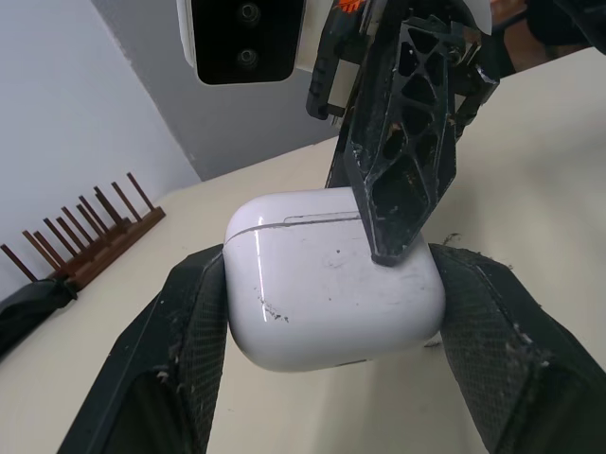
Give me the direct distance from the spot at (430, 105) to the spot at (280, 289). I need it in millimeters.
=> About 59 mm apart.
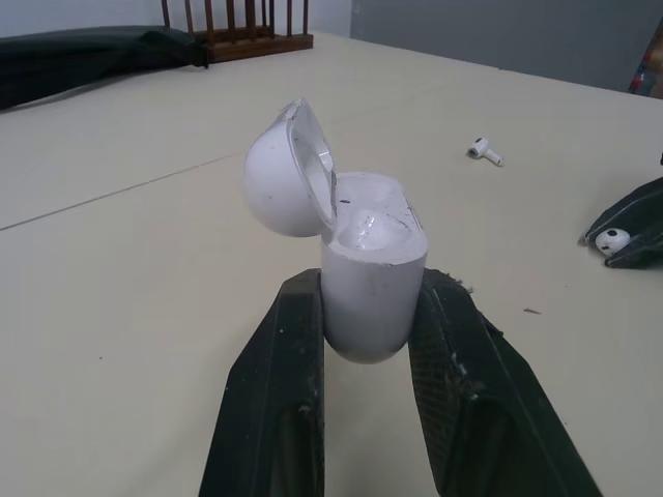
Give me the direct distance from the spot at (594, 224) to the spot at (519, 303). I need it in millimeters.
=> About 76 mm apart.
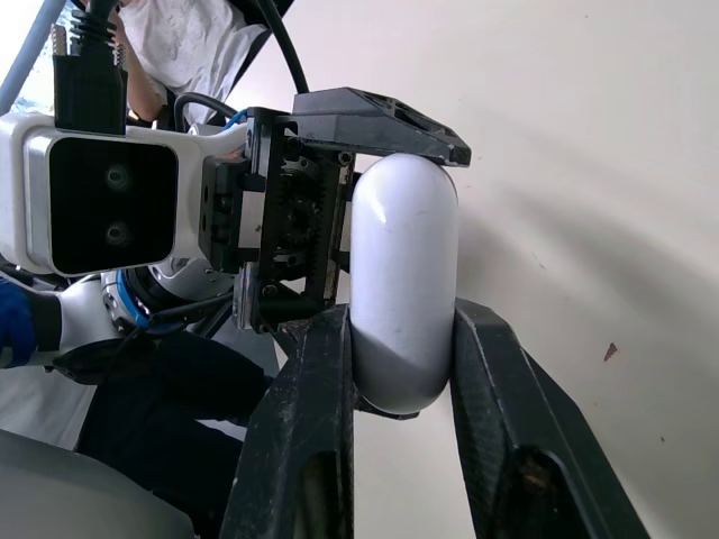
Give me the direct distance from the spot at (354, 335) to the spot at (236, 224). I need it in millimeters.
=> About 73 mm apart.
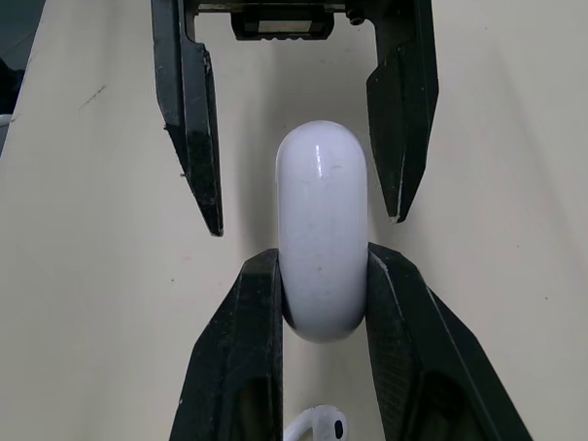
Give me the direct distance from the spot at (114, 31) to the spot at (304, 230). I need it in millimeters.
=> About 204 mm apart.
